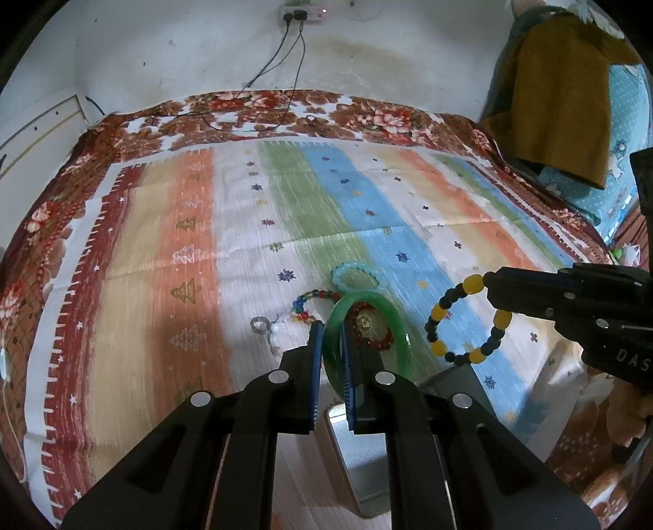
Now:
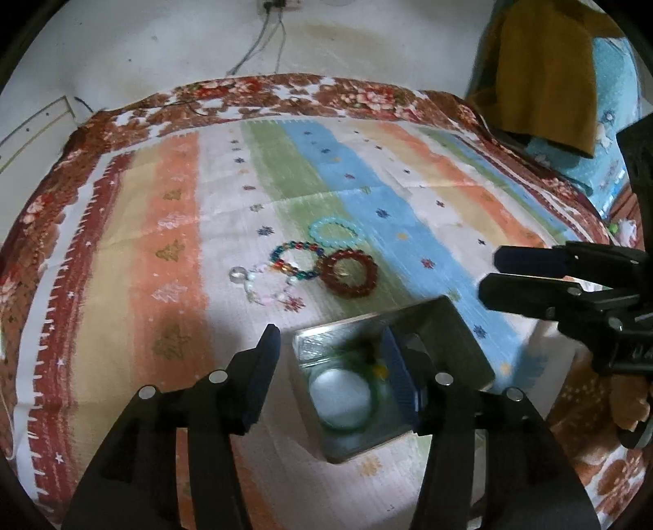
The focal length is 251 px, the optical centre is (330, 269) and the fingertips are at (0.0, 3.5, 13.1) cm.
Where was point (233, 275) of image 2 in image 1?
[255, 325]
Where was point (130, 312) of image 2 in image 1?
[147, 358]
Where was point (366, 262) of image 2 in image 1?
[388, 313]
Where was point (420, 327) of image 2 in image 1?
[437, 382]
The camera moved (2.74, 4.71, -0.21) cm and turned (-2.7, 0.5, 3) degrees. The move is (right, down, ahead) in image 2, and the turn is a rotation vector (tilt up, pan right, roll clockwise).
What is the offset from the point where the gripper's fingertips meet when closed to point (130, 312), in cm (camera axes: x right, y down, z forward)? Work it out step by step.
Same point in image 1: (147, 358)
Lens distortion: too large to triangulate
Estimated depth ≈ 20.9 cm
Right of the camera ≈ -22.1 cm
Down from the camera ≈ 4.8 cm
From the fingertips = (right, down, depth) - fingertips = (-22.1, 4.8, 20.9) - (0.0, 3.5, 13.1) = (-22.1, 1.3, 7.8) cm
Between the fingers? no
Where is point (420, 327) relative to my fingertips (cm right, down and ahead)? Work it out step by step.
Same point in image 1: (437, 382)
Lens distortion: too large to triangulate
Estimated depth ≈ 23.3 cm
Right of the camera ≈ 9.0 cm
Down from the camera ≈ 5.8 cm
From the fingertips = (right, down, depth) - fingertips = (9.0, 5.8, 23.3) - (0.0, 3.5, 13.1) = (9.0, 2.3, 10.2) cm
Between the fingers? no
